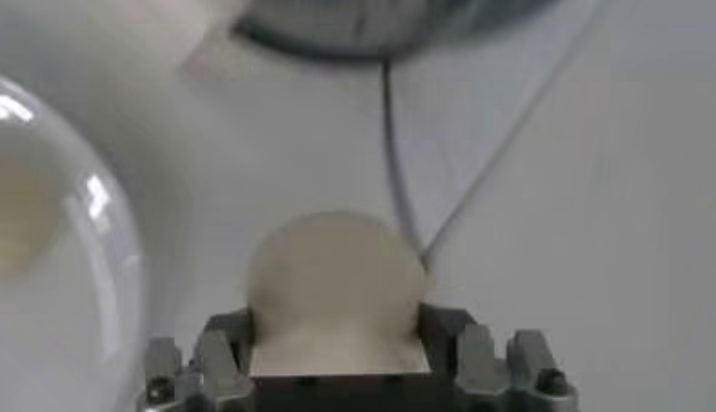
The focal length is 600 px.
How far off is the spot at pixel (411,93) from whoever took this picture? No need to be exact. Estimated at 52 cm.
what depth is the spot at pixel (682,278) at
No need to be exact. The depth is 70 cm.
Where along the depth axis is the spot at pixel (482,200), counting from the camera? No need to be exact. Roughly 56 cm.
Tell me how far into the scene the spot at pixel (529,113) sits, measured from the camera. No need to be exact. That's 58 cm.
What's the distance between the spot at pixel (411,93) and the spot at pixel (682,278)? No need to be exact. Around 41 cm.
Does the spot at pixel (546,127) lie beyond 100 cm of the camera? no
